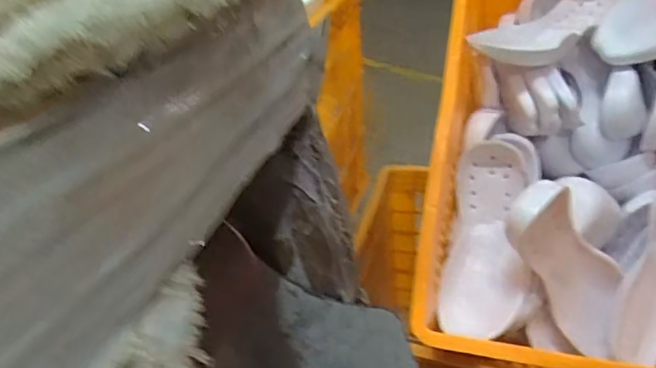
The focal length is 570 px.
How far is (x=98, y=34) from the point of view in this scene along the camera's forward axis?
17.5 cm

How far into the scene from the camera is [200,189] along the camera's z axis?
0.270 meters

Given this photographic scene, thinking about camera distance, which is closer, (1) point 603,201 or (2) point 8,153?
(2) point 8,153

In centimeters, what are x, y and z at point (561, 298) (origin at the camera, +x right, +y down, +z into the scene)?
(31.1, 15.2, 75.8)

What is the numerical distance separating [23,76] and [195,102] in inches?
3.64

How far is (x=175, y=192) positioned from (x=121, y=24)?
89 mm

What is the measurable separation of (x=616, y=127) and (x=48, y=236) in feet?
2.873

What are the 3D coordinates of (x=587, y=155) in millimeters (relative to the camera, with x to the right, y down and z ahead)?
(410, -46, 897)

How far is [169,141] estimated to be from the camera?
0.243 metres

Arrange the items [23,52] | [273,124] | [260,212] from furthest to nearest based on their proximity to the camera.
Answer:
[260,212], [273,124], [23,52]

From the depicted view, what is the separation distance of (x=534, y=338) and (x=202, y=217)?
64.4cm

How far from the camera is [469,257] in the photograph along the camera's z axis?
0.805m

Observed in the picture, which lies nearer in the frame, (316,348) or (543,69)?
(316,348)

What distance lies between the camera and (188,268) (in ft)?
0.861

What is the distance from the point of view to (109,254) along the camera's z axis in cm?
21.5

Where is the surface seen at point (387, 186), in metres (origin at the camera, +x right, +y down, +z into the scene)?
(0.126, 0.006, 1.191)

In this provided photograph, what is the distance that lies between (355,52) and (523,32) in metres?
0.258

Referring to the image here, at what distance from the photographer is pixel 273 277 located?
21.99 inches

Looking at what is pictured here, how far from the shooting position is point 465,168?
32.73 inches

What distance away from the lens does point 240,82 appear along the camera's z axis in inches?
11.72

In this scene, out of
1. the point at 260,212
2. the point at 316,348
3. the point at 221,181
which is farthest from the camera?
the point at 316,348

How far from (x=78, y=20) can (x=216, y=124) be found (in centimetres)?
11.0

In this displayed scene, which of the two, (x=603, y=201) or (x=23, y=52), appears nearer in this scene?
(x=23, y=52)
